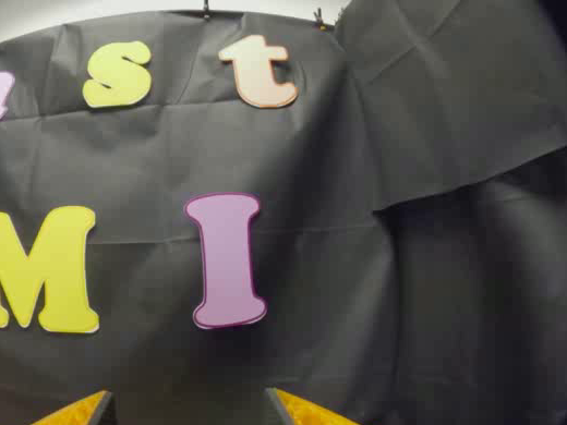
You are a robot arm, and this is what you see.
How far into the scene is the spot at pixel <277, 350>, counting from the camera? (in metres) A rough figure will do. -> 0.75 m
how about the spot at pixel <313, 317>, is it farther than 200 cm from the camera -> No
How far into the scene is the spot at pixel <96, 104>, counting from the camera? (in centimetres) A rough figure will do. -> 77 cm
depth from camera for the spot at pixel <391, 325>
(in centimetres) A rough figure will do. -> 84 cm
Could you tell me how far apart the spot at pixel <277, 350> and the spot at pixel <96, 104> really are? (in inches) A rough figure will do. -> 31 in
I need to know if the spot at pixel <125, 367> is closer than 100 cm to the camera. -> Yes
